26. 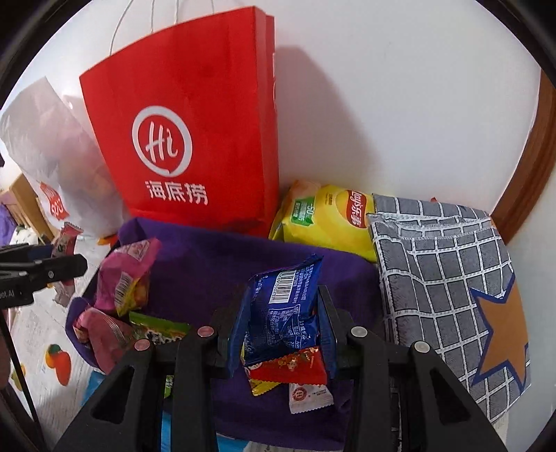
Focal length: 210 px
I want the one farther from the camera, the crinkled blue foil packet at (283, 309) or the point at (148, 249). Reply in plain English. Measured from the camera, the farther of the crinkled blue foil packet at (283, 309) and the point at (148, 249) is the point at (148, 249).
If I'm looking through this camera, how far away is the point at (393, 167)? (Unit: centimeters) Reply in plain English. In camera coordinates, the point at (393, 167) has a depth of 28.4cm.
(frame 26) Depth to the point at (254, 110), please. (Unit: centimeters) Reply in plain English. The depth at the point at (254, 110) is 14.6cm.
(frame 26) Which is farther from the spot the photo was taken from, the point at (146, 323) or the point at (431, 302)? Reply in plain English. Of the two, the point at (146, 323) and the point at (431, 302), the farther is the point at (431, 302).
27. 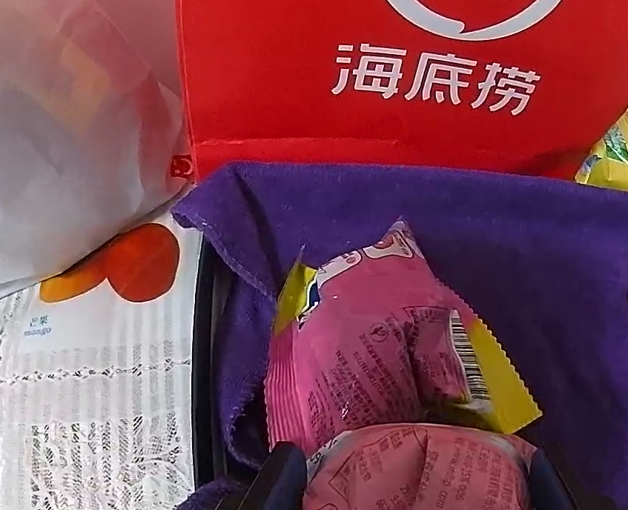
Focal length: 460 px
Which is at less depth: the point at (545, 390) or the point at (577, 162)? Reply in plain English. Depth-wise, of the point at (545, 390) and the point at (577, 162), the nearer is the point at (545, 390).
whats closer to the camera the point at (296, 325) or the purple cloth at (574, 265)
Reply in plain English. Comparing the point at (296, 325) and the purple cloth at (574, 265), the smaller distance from the camera belongs to the point at (296, 325).
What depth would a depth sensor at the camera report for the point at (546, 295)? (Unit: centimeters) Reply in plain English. The point at (546, 295) appears at a camera distance of 22.2cm.
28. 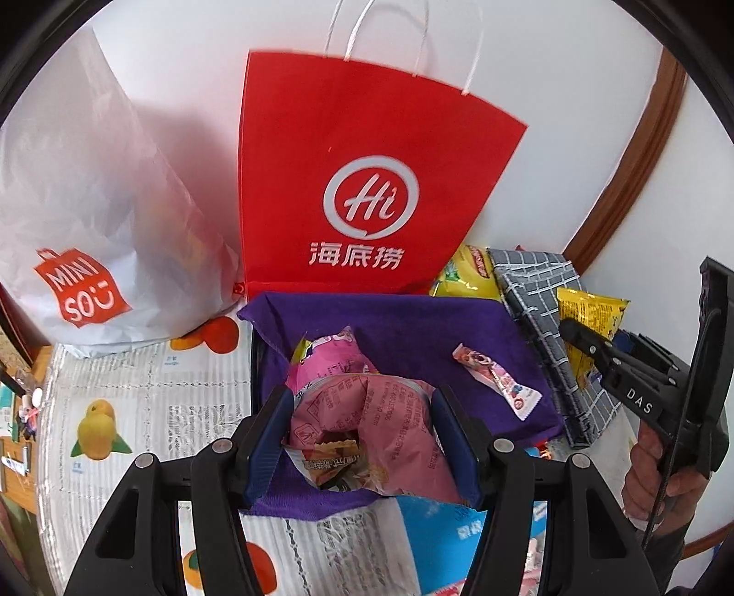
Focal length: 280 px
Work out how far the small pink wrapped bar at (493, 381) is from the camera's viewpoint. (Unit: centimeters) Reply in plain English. The estimated depth of the small pink wrapped bar at (493, 381) from the camera is 30.6cm.
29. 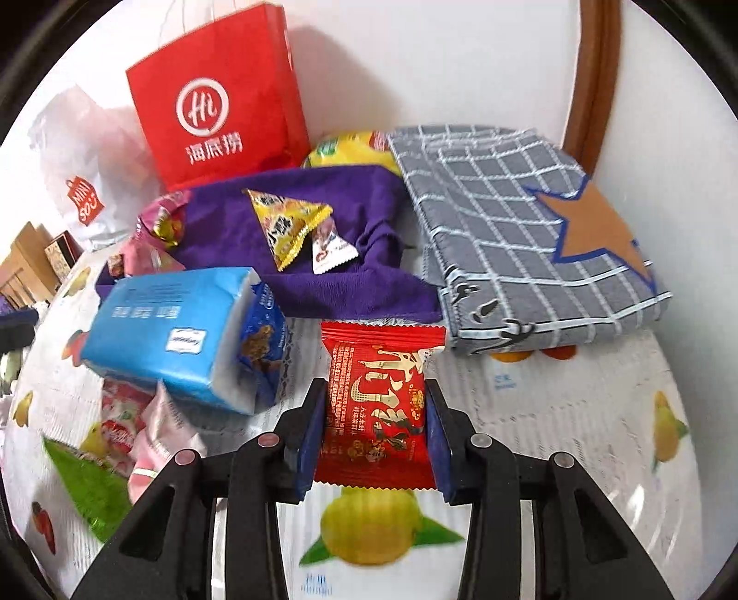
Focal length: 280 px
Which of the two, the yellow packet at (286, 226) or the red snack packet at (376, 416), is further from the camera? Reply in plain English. Depth comparison of the yellow packet at (286, 226) and the red snack packet at (376, 416): the farther is the yellow packet.
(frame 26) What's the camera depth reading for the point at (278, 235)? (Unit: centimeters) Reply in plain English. The depth of the point at (278, 235) is 26.4cm.
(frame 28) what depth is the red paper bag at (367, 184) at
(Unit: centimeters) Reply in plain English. Measured from the camera, the red paper bag at (367, 184) is 21.6cm away.
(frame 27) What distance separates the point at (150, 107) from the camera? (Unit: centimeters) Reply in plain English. From where the picture was taken, the point at (150, 107) is about 22.8cm away.
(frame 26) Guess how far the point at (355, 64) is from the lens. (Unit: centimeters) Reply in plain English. Looking through the camera, the point at (355, 64) is about 18.7cm away.
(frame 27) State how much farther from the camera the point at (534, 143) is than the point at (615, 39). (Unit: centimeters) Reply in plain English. With the point at (615, 39) set to zero depth, the point at (534, 143) sits at 5.6cm.
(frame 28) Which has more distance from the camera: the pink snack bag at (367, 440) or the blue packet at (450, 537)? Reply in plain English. Of the blue packet at (450, 537) and the pink snack bag at (367, 440), the more distant from the viewpoint is the blue packet.
